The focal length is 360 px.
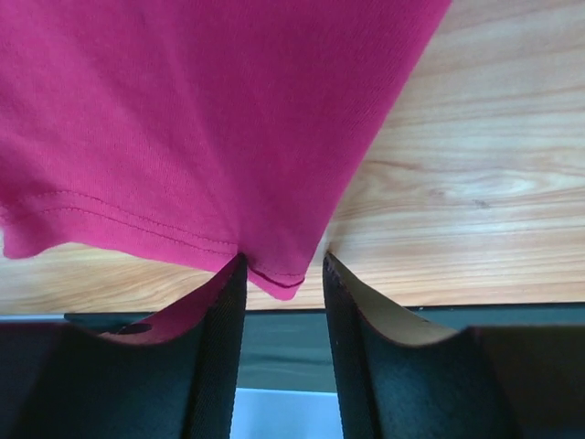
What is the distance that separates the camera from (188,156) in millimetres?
112

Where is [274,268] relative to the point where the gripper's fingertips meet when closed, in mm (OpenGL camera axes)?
(-5, -1, -1)

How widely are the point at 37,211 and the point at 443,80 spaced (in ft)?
0.484

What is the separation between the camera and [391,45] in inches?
3.09

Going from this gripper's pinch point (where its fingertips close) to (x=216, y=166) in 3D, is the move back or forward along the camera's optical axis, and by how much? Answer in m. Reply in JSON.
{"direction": "back", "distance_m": 0.036}

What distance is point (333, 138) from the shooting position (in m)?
0.100

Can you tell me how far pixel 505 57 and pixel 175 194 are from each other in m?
0.105

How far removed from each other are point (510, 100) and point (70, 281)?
0.725ft

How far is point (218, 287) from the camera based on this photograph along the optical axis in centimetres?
10.8

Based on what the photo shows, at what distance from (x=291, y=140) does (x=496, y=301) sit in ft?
0.394

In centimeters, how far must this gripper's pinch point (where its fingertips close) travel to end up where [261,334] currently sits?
7.9

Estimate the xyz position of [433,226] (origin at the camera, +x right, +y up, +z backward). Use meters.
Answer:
(0.051, -0.003, -0.125)

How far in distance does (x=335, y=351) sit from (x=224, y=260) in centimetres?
6.1

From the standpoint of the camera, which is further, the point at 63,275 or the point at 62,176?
the point at 63,275

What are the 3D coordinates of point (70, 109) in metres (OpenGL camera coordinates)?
(-0.065, 0.032, -0.104)

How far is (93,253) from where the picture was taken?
172 mm

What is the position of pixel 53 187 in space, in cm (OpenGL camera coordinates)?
(-8.8, 1.1, -13.1)

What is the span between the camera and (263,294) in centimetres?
17.8

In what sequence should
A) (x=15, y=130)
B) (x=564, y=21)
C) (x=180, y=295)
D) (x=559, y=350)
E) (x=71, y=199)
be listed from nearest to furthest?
(x=559, y=350)
(x=564, y=21)
(x=15, y=130)
(x=71, y=199)
(x=180, y=295)

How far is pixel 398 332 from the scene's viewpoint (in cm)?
7.4

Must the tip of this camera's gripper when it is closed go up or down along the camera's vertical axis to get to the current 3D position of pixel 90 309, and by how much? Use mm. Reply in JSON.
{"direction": "down", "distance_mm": 39}

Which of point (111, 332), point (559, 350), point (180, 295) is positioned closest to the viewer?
point (559, 350)

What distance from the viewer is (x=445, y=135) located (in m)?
0.098

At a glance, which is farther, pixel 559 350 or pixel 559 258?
pixel 559 258

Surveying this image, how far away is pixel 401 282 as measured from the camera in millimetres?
153

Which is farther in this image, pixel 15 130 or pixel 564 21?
pixel 15 130
